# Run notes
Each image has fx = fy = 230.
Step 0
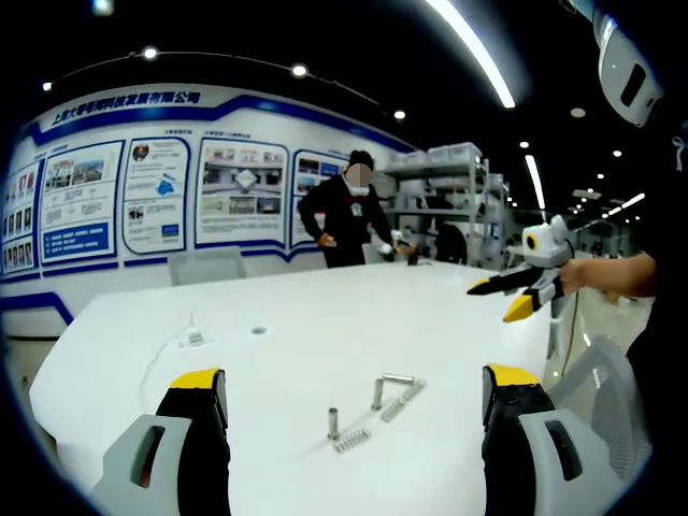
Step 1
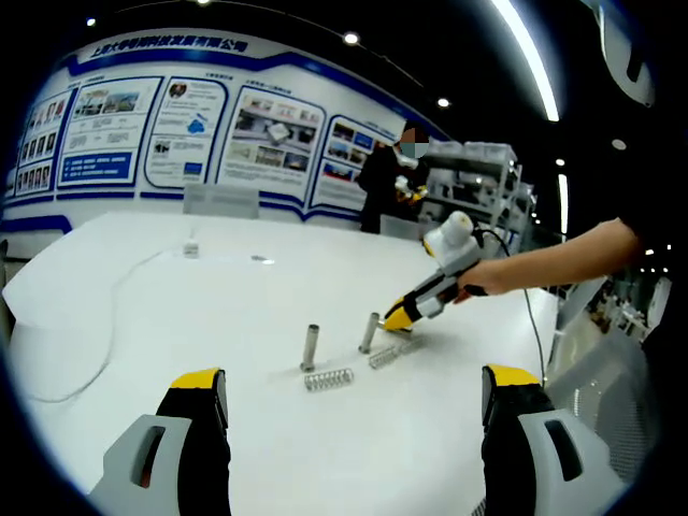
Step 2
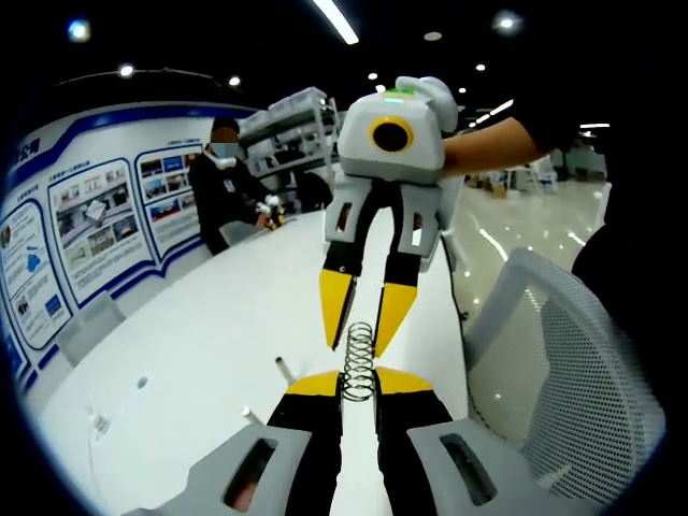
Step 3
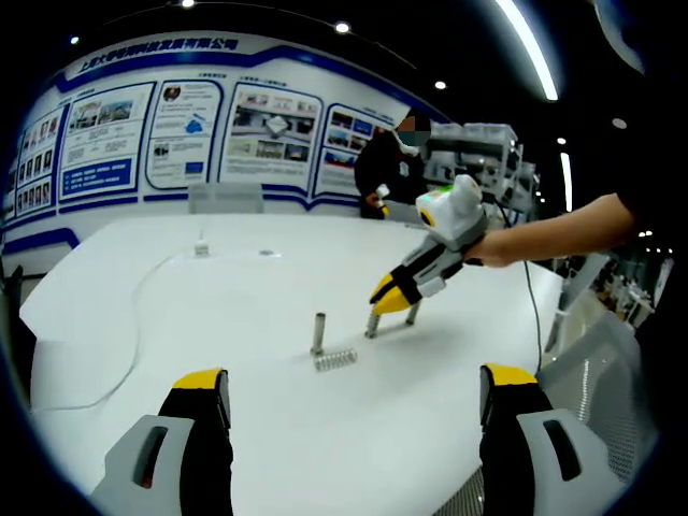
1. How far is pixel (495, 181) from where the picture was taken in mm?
~1892 millimeters
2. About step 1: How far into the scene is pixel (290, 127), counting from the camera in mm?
~1925 millimeters
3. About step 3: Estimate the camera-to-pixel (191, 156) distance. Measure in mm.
~1519 millimeters
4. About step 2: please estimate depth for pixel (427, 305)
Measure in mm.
~408 millimeters
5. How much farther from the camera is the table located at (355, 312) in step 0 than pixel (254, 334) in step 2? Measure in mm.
282 millimeters
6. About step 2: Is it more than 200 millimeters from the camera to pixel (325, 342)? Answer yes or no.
yes
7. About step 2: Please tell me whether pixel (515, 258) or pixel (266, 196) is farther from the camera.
pixel (266, 196)
